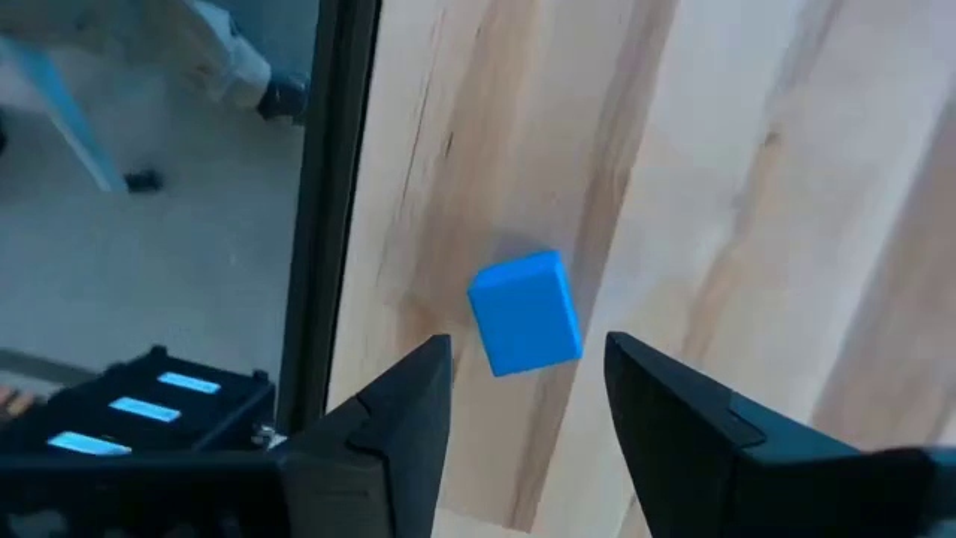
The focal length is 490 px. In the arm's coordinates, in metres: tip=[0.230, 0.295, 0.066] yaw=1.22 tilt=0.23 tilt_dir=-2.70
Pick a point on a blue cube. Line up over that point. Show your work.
Blue cube: at (526, 311)
Spot straight below the gripper: (544, 302)
Offset right in the picture ≈ -0.006 m
Offset up in the picture ≈ -0.003 m
Picture right, in the arm's axes = (cos(yaw), sin(yaw)) = (cos(1.22), sin(1.22)) = (0.344, 0.939)
Picture up, in the arm's axes = (-sin(yaw), cos(yaw)) = (-0.939, 0.344)
Move = offset right * picture right + offset up * picture up = -0.006 * (0.344, 0.939) + (-0.003) * (-0.939, 0.344) = (0.001, -0.007) m
New position = tip + move = (0.230, 0.295) + (0.001, -0.007) = (0.231, 0.288) m
Length of the move = sqrt(0.001^2 + (-0.007)^2) = 0.007 m
Already lined up (within 0.02 m)? 0.007 < 0.02, so yes
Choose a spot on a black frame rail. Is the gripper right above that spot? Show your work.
Black frame rail: at (336, 224)
Spot straight below the gripper: (544, 302)
Offset right in the picture ≈ -0.082 m
Offset up in the picture ≈ 0.020 m
Picture right, in the arm's axes = (cos(yaw), sin(yaw)) = (cos(1.22), sin(1.22)) = (0.344, 0.939)
Picture up, in the arm's axes = (-sin(yaw), cos(yaw)) = (-0.939, 0.344)
Move = offset right * picture right + offset up * picture up = -0.082 * (0.344, 0.939) + 0.020 * (-0.939, 0.344) = (-0.047, -0.070) m
New position = tip + move = (0.230, 0.295) + (-0.047, -0.070) = (0.183, 0.225) m
Length of the move = sqrt((-0.047)^2 + (-0.070)^2) = 0.084 m
Lined up (within 0.02 m)? 0.084 >= 0.02, so no
